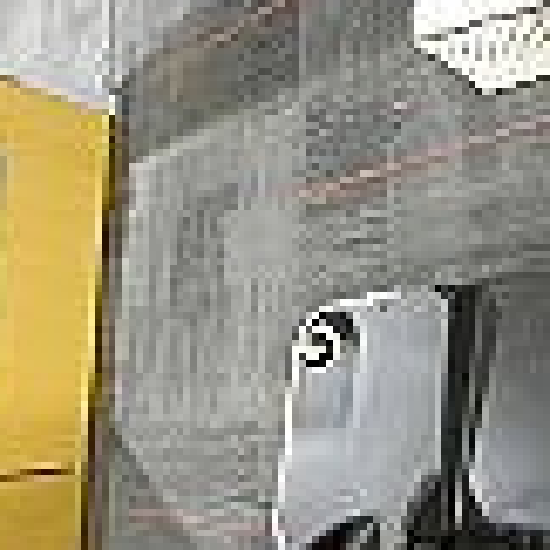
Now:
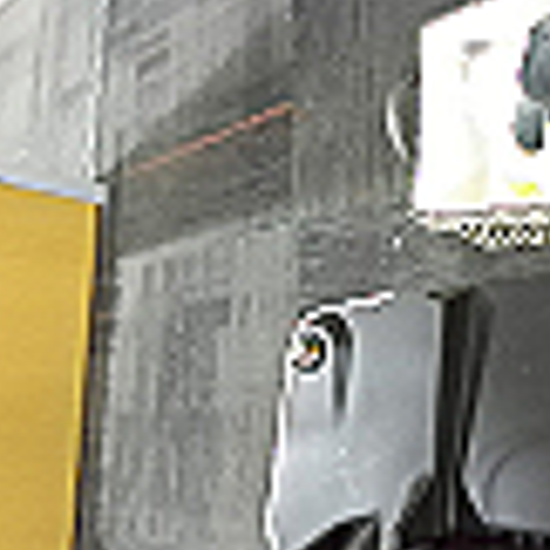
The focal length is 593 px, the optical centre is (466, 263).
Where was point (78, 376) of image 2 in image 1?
[92, 277]
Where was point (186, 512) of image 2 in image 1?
[198, 388]
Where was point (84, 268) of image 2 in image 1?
[98, 174]
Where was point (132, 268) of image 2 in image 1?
[144, 169]
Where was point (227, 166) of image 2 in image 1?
[235, 59]
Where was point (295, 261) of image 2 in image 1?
[302, 138]
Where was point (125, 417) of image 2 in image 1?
[139, 309]
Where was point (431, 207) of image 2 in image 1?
[430, 29]
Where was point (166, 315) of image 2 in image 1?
[177, 208]
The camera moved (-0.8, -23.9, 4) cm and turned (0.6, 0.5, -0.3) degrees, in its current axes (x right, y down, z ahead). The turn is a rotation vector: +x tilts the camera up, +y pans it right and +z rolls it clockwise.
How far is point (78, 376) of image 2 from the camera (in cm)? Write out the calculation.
Same point in image 1: (92, 277)
Lens distortion: small
Corrected for the turn = (92, 277) rotated by (-0.6, -0.5, 0.3) degrees = (85, 281)
Disparity in y = 281 - 376 = -95 px
Pixels from centre = 281 - 263 = 18 px
Depth = (focal length × move down - pixels from centre × move ahead) / disparity = (593 × (-23.9) - 18 × 4) / (-95) = (-14172.7 - 72) / (-95) = -14244.7 / (-95) = 149.9 cm
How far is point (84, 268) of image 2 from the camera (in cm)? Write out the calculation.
Same point in image 1: (98, 174)
Lens distortion: small
Corrected for the turn = (98, 174) rotated by (-0.6, -0.5, 0.3) degrees = (92, 178)
Disparity in y = 178 - 268 = -90 px
Pixels from centre = 178 - 263 = -85 px
Depth = (focal length × move down - pixels from centre × move ahead) / disparity = (593 × (-23.9) - (-85) × 4) / (-90) = (-14172.7 - (-340)) / (-90) = -13832.7 / (-90) = 153.7 cm
